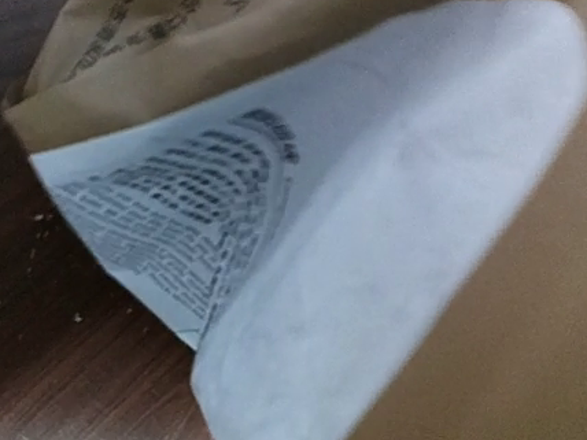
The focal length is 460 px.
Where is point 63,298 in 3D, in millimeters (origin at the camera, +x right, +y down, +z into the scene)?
(-105, 34, 191)

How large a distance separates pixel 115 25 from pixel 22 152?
11.6cm

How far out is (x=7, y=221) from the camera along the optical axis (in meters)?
0.181

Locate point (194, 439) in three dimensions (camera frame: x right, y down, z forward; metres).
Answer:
(-0.052, 0.113, 0.217)

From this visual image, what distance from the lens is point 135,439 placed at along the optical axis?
0.194 meters

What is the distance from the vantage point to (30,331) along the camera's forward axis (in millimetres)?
175

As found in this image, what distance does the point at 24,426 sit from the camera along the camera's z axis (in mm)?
159

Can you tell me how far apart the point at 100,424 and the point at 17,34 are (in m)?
0.202

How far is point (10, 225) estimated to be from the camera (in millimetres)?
181

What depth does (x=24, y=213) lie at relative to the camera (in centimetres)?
18.7

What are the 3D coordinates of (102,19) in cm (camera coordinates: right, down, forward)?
(-5.3, -5.7, 11.5)

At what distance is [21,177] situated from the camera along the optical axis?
19.1 cm

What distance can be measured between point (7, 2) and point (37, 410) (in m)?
0.210

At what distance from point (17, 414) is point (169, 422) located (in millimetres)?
78

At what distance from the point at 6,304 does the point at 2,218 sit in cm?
3.9

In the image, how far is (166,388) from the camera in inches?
8.47

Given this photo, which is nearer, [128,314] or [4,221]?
[4,221]

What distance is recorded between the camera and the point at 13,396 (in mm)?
160

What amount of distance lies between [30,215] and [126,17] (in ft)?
0.395
